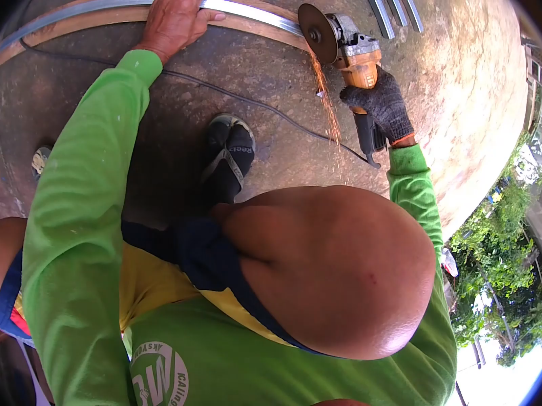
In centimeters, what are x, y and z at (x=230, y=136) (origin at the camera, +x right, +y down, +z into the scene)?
(-7.3, -12.0, 36.0)

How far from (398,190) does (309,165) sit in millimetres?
248

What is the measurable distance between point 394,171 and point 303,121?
0.704 feet

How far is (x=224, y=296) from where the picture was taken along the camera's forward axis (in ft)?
0.50

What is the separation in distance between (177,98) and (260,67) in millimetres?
152

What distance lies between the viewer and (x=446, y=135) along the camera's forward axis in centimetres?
59.0

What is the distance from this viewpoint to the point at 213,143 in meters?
0.35

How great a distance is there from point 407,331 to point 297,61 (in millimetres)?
403

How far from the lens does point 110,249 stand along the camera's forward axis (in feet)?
0.52

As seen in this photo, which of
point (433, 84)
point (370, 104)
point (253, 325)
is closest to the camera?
point (253, 325)

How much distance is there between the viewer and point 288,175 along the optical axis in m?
0.51

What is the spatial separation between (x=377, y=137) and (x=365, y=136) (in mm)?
23

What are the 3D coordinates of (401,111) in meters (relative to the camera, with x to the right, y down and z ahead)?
(0.195, -0.138, 0.244)

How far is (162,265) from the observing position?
281 mm

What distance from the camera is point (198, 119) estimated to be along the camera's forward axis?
1.119 feet

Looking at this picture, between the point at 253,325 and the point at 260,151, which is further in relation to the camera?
the point at 260,151

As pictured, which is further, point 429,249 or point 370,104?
point 370,104

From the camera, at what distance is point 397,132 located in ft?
0.84

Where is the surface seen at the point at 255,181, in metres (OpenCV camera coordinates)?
(-0.038, -0.053, 0.497)

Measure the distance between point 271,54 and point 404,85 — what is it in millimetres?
366

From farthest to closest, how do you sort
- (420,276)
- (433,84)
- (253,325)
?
(433,84), (253,325), (420,276)

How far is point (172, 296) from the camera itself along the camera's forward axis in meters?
0.25

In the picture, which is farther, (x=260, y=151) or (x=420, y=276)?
(x=260, y=151)
